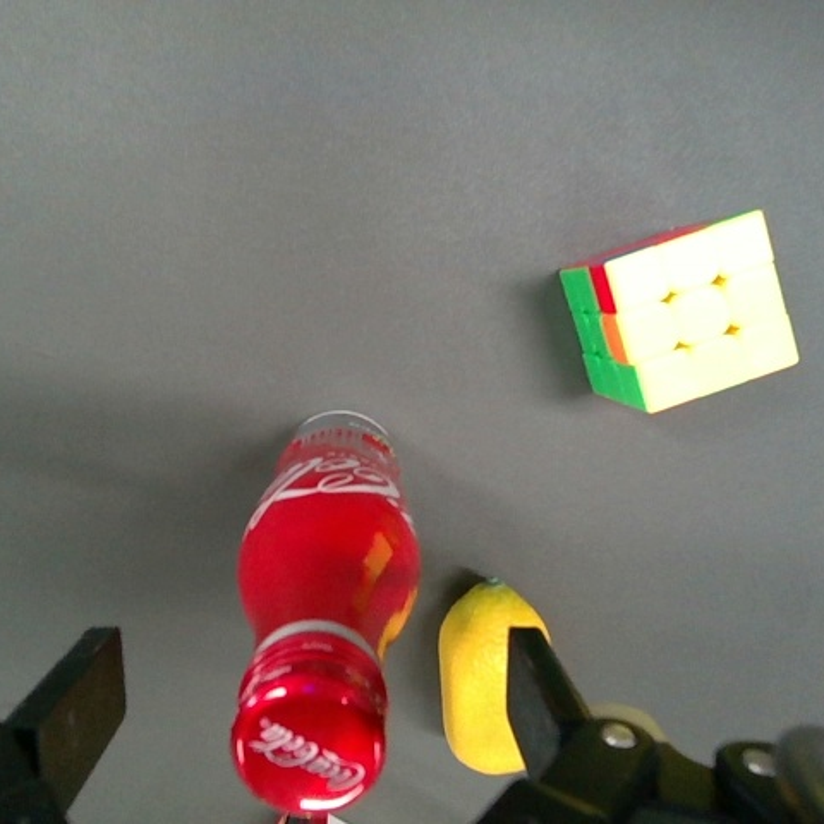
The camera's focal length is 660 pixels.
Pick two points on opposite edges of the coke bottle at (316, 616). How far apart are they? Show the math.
Physical size ≈ 3.8 cm
Opposite edges: (245, 609), (403, 625)
Size in pixels = √((403 - 245)² + (625 - 609)²) = 159 px
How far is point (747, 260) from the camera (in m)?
0.23
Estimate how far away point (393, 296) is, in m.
0.28
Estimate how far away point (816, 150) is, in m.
0.27
